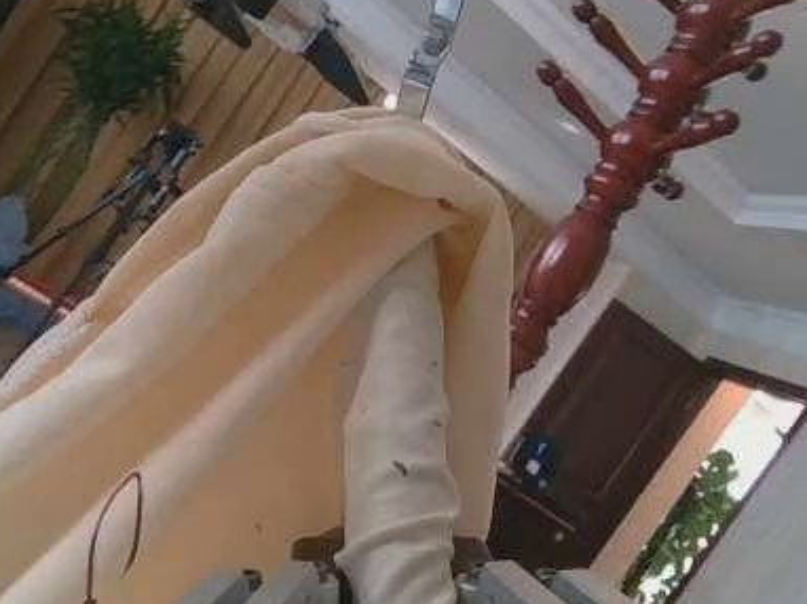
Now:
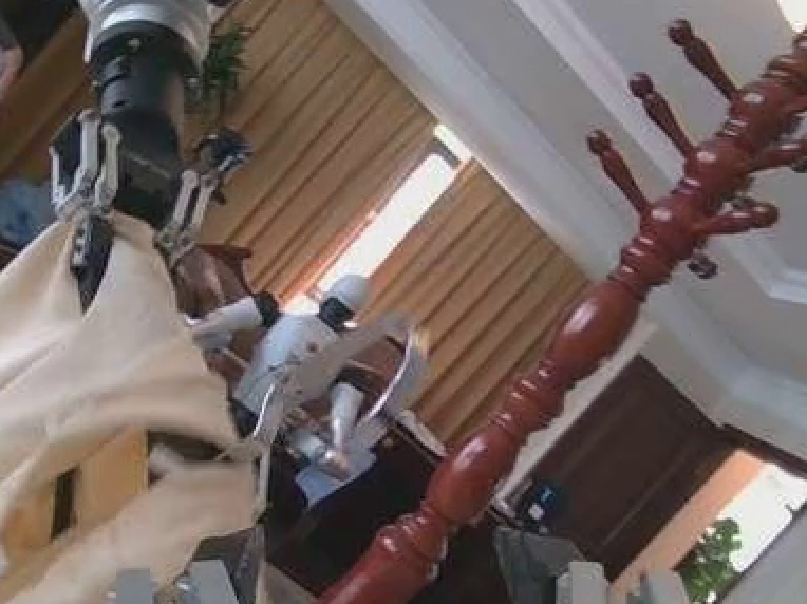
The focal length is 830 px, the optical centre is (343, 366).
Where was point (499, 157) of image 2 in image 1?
[447, 115]
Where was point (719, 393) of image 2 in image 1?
[698, 328]
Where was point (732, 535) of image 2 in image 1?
[727, 466]
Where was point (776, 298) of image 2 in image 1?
[744, 225]
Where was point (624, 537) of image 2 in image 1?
[623, 480]
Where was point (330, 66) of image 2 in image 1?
[272, 49]
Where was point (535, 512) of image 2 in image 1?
[532, 467]
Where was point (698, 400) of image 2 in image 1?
[678, 337]
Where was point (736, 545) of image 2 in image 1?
[732, 475]
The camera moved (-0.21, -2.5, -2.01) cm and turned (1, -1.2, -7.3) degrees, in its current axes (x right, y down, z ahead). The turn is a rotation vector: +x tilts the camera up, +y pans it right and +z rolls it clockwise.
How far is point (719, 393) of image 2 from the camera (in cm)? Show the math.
Same point in image 1: (698, 328)
Lens distortion: small
Without the rotation = (698, 328) rotated by (-1, 1.2, 7.3) degrees = (720, 389)
Parallax in y = 389 − 393 = -4 px, too small to triangulate
Estimated depth ≈ 525.7 cm
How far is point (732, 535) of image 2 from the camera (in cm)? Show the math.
Same point in image 1: (727, 466)
Lens distortion: small
Without the rotation = (727, 466) rotated by (-1, 1.2, 7.3) degrees = (732, 532)
Parallax in y = 532 − 535 = -3 px, too small to triangulate
Estimated depth ≈ 483.6 cm
